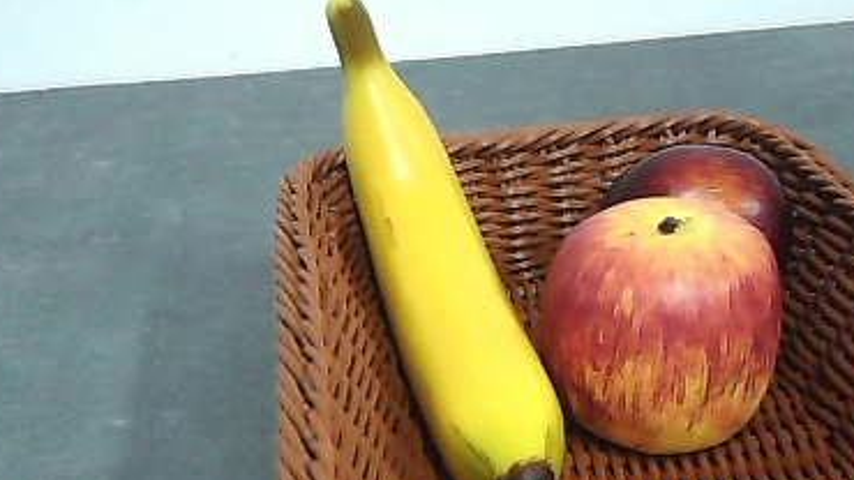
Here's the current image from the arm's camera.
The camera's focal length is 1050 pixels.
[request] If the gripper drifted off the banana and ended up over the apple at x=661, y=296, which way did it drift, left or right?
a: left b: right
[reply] b
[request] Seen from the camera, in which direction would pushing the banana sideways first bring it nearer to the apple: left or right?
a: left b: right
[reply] b
